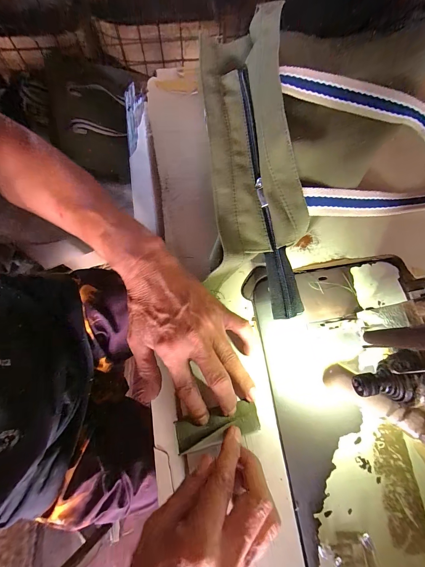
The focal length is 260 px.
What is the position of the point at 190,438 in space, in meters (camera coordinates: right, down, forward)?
(-0.021, 0.145, 0.252)

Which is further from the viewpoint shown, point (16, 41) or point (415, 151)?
point (16, 41)

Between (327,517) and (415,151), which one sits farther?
(415,151)

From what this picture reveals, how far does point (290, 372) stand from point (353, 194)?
21.1 centimetres

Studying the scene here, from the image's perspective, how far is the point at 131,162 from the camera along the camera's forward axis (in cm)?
35.1

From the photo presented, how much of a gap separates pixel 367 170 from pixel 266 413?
0.983 feet

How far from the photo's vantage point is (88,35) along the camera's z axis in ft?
2.476

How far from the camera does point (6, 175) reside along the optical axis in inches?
10.45

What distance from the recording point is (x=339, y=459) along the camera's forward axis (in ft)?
0.856

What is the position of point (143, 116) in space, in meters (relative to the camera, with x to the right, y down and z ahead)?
(-0.091, -0.221, 0.345)

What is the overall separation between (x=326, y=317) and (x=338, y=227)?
4.32 inches

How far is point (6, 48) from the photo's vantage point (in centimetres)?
72.4

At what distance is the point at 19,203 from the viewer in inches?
11.24

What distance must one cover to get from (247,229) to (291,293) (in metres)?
0.080

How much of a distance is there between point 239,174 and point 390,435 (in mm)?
310

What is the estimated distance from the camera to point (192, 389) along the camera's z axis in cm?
23.6

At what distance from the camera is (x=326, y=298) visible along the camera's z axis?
295 mm

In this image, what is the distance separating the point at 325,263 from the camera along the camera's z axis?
1.001 ft

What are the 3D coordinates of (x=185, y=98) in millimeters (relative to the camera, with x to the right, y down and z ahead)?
(-38, -260, 366)

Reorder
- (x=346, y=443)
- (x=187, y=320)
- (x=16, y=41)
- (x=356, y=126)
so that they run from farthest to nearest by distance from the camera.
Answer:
(x=16, y=41) > (x=356, y=126) > (x=346, y=443) > (x=187, y=320)

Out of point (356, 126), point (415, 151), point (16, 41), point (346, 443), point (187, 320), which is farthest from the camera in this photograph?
point (16, 41)

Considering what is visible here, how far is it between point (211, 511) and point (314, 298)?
0.212m

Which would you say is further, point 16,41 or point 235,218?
point 16,41
